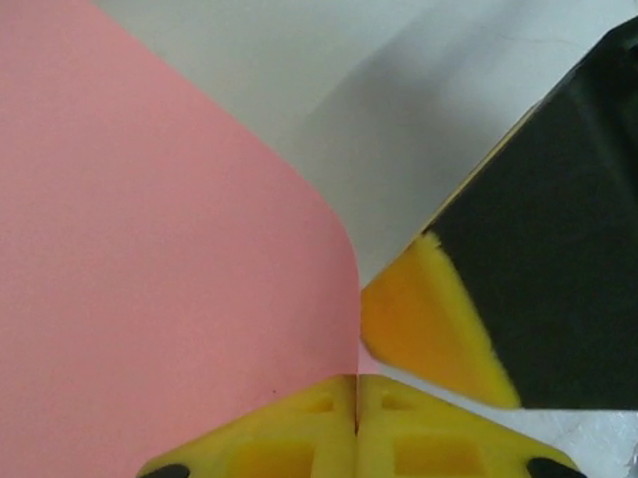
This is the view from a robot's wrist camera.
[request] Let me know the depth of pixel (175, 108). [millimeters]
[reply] 140 mm
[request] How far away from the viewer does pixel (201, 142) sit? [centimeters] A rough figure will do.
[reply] 14 cm
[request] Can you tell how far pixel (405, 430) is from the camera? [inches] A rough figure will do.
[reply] 3 in
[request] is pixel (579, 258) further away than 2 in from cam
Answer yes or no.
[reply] yes
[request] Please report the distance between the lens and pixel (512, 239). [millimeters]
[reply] 91 mm
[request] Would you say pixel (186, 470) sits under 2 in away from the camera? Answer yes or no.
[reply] no
